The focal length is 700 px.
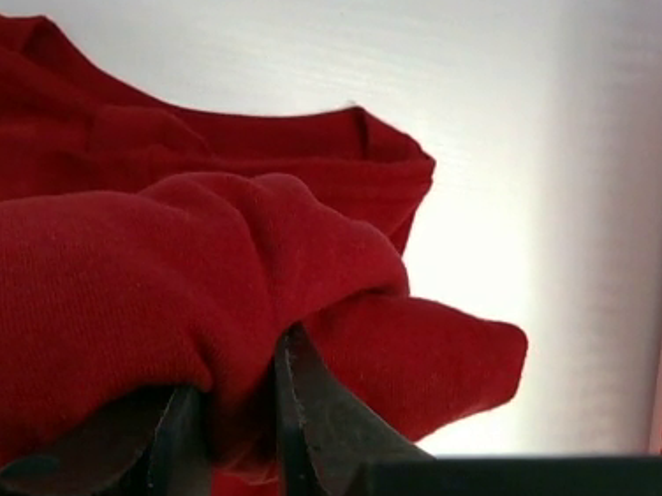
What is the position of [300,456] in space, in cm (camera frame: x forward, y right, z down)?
(7.7, -0.4, 2.3)

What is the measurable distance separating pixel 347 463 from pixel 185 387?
37 millimetres

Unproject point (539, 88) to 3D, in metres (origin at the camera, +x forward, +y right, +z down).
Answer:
(0.338, 0.098, -0.076)

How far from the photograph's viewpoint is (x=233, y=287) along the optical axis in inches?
4.84

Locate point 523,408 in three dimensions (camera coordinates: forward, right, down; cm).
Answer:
(33.1, 8.9, 7.5)

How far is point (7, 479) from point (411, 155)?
256 mm

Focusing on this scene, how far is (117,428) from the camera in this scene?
0.09m

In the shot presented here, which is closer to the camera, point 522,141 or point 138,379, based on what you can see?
point 138,379

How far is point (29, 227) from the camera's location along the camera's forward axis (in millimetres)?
109

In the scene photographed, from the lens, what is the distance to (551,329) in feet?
1.11

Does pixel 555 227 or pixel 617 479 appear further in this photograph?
pixel 555 227

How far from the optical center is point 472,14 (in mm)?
326

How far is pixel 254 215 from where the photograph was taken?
13.8cm

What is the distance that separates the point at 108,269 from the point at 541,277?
0.867 ft

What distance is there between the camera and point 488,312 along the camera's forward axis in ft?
1.07

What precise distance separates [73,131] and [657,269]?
28.4cm

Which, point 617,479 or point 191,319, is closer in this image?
point 617,479

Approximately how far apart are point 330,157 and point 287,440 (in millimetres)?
217

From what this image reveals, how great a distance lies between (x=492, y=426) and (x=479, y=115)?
143 millimetres

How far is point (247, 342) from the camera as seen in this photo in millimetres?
119

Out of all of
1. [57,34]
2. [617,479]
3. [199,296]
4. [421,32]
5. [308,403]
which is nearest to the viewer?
[617,479]

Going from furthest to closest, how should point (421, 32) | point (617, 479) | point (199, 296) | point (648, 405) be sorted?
point (648, 405) → point (421, 32) → point (199, 296) → point (617, 479)

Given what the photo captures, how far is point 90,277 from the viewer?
10.6cm
